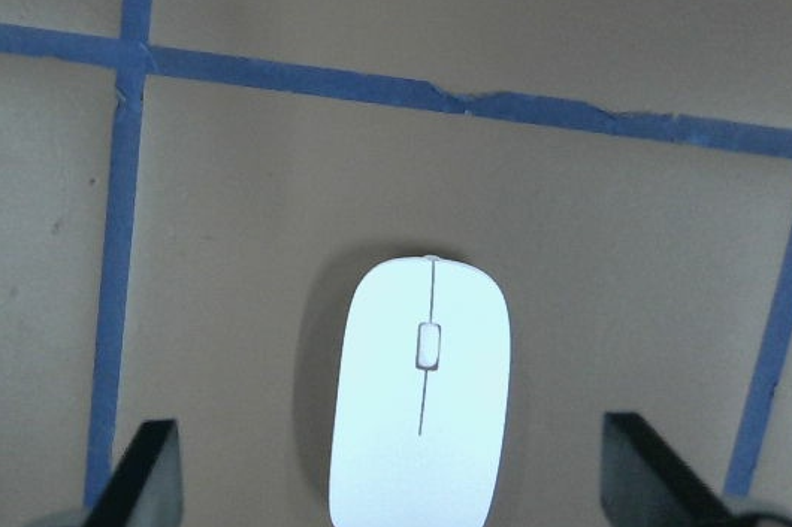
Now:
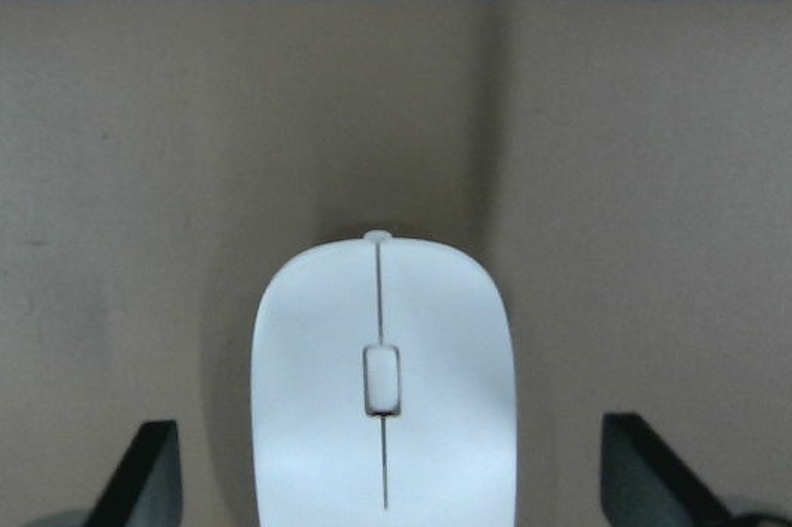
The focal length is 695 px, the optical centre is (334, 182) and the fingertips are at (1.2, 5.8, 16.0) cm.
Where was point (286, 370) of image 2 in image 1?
[368, 330]
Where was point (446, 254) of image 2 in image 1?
[476, 273]
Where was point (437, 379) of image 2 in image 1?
[463, 351]
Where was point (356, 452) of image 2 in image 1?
[405, 391]
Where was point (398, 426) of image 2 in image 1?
[434, 378]
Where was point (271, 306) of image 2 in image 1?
[363, 290]
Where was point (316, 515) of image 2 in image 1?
[373, 432]
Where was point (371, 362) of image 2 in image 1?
[423, 333]
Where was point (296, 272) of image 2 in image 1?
[381, 272]
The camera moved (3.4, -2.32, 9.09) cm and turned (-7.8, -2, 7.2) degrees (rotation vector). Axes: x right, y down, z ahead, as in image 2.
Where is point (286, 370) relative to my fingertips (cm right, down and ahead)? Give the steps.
In image 1: (368, 330)
Lens distortion: small
Without the rotation = (368, 330) rotated by (7.8, 2, -7.2) degrees = (404, 227)
Shift in y = 227 - 370 = -143 px
Pixels from centre = 227 - 182 = 45 px
Depth = (focal length · move down - pixels from centre · move ahead) / shift = (695 · (-2.32) - 45 · 9.09) / (-143) = (-1612.4 - 409.05) / (-143) = -2021.45 / (-143) = 14.1 cm
Right of the camera = (x - centre x) · depth / focal length = (286 - 334) · 14.1 / 695 = -1.0 cm
Down from the camera = (y - centre y) · depth / focal length = (370 - 182) · 14.1 / 695 = 3.8 cm
Offset = (right, down, depth) - fingertips = (-1.0, 3.8, 14.1) - (1.2, 5.8, 16.0) = (-2.2, -2.0, -1.9) cm
Is that point where the fingertips would close? no
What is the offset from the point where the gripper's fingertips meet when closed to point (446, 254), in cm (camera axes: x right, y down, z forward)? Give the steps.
In image 1: (476, 273)
Lens distortion: small
Without the rotation = (476, 273) rotated by (7.8, 2, -7.2) degrees = (505, 158)
Shift in y = 158 - 254 = -96 px
Pixels from centre = 158 - 182 = -24 px
Depth = (focal length · move down - pixels from centre · move ahead) / shift = (695 · (-2.32) - (-24) · 9.09) / (-96) = (-1612.4 - (-218.16)) / (-96) = -1394.24 / (-96) = 14.5 cm
Right of the camera = (x - centre x) · depth / focal length = (446 - 334) · 14.5 / 695 = 2.3 cm
Down from the camera = (y - centre y) · depth / focal length = (254 - 182) · 14.5 / 695 = 1.5 cm
Offset = (right, down, depth) - fingertips = (2.3, 1.5, 14.5) - (1.2, 5.8, 16.0) = (1.1, -4.3, -1.5) cm
Is that point where the fingertips would close? no
